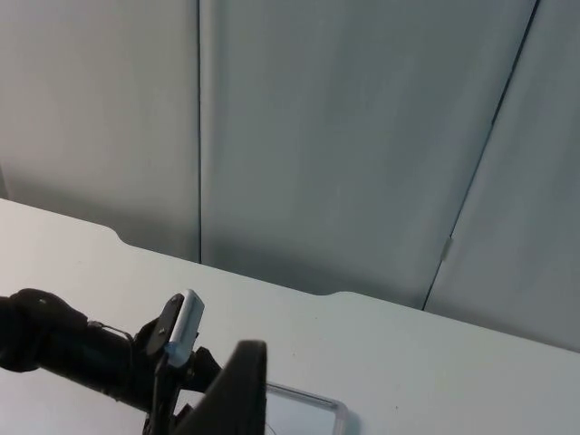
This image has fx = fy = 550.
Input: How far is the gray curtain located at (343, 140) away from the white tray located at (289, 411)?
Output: Close to 37.2 centimetres.
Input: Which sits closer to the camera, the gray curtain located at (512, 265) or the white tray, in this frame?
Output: Going with the white tray.
